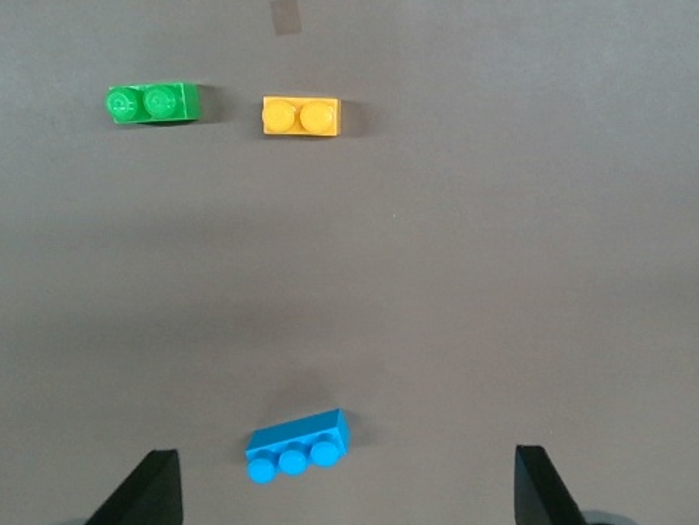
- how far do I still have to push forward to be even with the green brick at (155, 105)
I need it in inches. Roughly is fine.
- 12 in.
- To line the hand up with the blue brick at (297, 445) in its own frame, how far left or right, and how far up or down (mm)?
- Left: 76 mm; down: 167 mm.
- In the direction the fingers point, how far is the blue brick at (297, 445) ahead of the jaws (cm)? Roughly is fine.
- 37 cm.
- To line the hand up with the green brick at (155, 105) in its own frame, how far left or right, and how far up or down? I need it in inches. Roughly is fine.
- Left: 7 in; up: 6 in.
